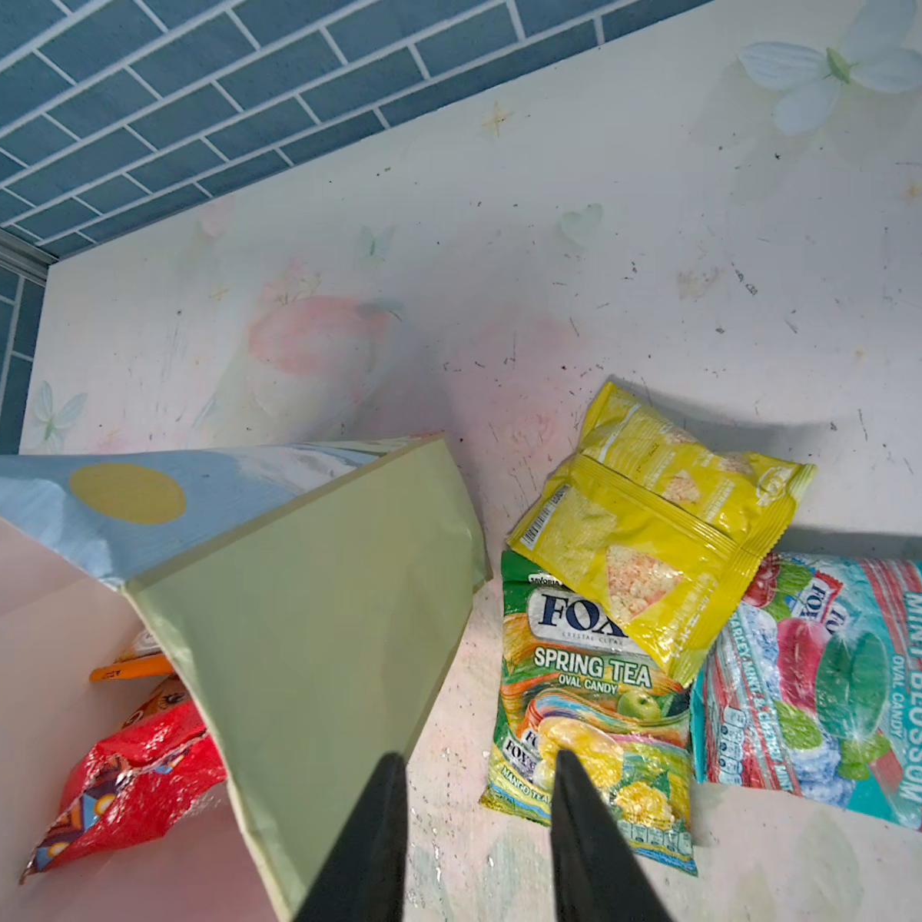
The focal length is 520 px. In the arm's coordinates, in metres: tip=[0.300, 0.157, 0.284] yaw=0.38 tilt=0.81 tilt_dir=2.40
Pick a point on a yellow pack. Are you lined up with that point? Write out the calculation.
Yellow pack: pixel (654, 523)
Where the gripper would land if it went straight down: (631, 667)
Offset right in the picture ≈ 0.021 m
Offset up in the picture ≈ 0.077 m
Picture right, in the arm's axes = (cos(yaw), sin(yaw)) = (cos(0.38), sin(0.38)) = (0.929, 0.371)
Picture up, in the arm's axes = (-sin(yaw), cos(yaw)) = (-0.371, 0.929)
Move = offset right · picture right + offset up · picture up = 0.021 · (0.929, 0.371) + 0.077 · (-0.371, 0.929) = (-0.009, 0.079) m
Goal = tip + move = (0.300, 0.157) + (-0.009, 0.079) = (0.291, 0.236) m
Length of the move = √((-0.009)² + 0.079²) = 0.080 m
Lined up (within 0.02 m)? 0.080 ≥ 0.02, so no
